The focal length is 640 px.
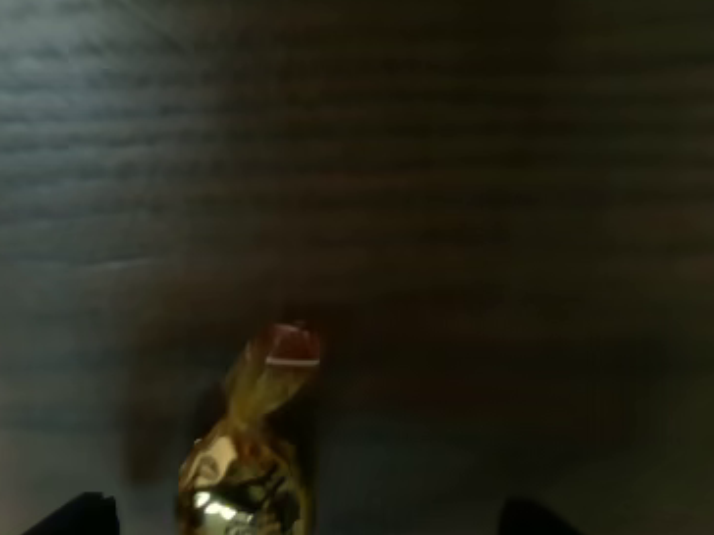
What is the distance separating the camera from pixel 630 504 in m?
0.113

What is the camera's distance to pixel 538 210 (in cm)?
9.3

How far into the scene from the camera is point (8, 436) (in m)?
0.094

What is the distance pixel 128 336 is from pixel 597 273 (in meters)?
0.069

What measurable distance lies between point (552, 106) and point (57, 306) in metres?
0.074

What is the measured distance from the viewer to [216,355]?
95 millimetres

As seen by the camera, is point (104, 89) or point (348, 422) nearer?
point (104, 89)

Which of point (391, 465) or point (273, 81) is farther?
point (391, 465)

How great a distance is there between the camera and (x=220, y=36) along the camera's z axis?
0.080 meters

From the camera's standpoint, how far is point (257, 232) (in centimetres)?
8.8

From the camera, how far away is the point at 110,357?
93 millimetres

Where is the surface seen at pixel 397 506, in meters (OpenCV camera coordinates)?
(0.007, 0.041, 0.108)

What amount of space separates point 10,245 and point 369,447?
0.062 m

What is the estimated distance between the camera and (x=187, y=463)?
94 millimetres

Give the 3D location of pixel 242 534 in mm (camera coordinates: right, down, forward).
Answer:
(-17, 39, 91)
